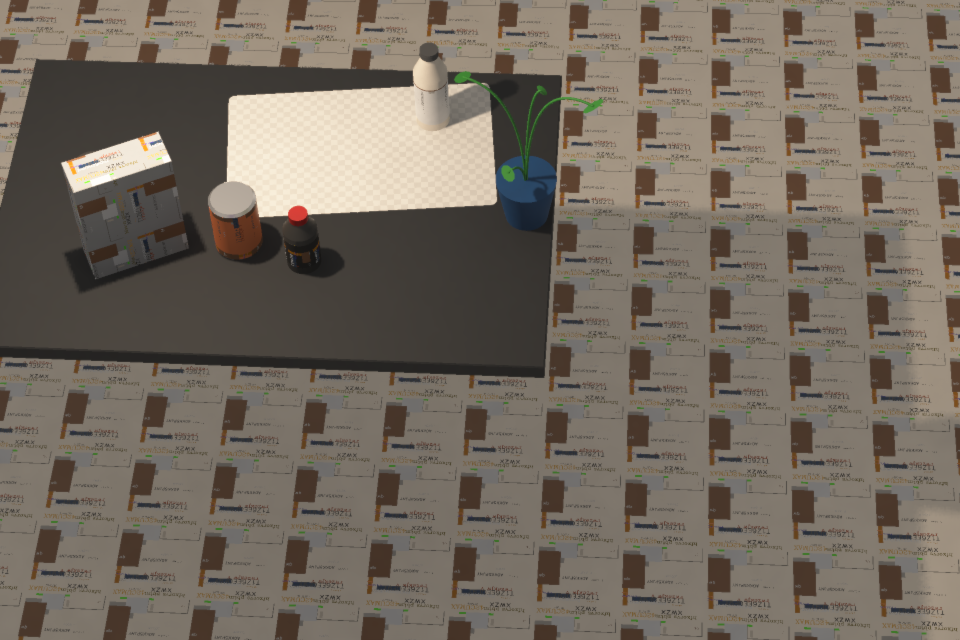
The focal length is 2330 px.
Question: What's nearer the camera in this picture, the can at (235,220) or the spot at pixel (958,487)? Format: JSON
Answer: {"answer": "can at (235,220)"}

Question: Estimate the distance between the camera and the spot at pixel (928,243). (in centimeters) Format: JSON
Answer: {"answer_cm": 467}

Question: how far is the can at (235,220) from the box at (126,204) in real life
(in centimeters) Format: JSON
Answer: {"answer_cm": 17}

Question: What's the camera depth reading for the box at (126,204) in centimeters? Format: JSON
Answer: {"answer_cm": 352}

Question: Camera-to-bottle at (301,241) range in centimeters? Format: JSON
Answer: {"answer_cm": 355}

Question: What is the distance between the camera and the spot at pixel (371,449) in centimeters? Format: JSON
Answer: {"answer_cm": 441}

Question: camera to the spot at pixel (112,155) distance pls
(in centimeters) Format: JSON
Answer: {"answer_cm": 350}

